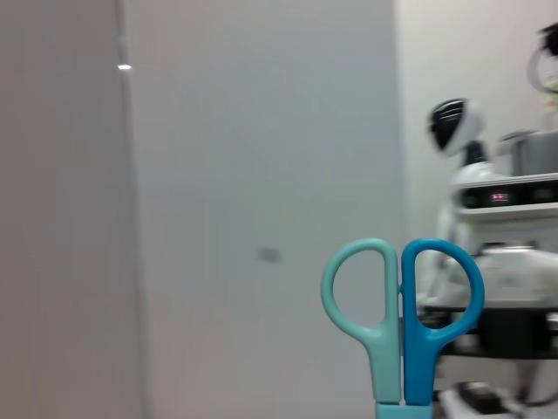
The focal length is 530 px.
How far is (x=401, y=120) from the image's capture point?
75.6 centimetres

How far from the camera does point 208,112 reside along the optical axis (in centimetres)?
77.5

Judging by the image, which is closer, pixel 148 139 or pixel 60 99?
pixel 60 99

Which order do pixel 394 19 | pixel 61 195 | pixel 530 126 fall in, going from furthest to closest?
pixel 530 126
pixel 394 19
pixel 61 195

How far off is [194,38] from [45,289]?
412mm

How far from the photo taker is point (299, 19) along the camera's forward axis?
75.8 cm

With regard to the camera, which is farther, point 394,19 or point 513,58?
point 513,58

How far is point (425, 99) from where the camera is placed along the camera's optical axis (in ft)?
8.978

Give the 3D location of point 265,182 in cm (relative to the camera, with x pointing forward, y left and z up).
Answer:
(77.2, 1.1, 4.3)

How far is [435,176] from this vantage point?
271.5cm

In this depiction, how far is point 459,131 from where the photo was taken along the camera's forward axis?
6.522 feet

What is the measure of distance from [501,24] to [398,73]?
2.324 m

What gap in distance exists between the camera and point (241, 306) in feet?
2.565

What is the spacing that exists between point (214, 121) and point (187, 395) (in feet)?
1.336

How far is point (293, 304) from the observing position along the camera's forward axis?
774 mm

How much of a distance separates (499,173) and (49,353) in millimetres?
1668

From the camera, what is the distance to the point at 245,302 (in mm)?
781

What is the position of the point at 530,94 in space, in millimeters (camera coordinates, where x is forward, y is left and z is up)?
(2702, -1296, 590)

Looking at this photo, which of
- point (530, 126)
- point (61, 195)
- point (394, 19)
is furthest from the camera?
point (530, 126)

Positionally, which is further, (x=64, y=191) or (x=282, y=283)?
(x=282, y=283)

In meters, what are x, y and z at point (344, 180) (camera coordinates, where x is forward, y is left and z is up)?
(0.761, -0.103, 0.045)

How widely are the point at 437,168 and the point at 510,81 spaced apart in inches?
22.32

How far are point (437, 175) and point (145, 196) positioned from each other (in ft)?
7.177
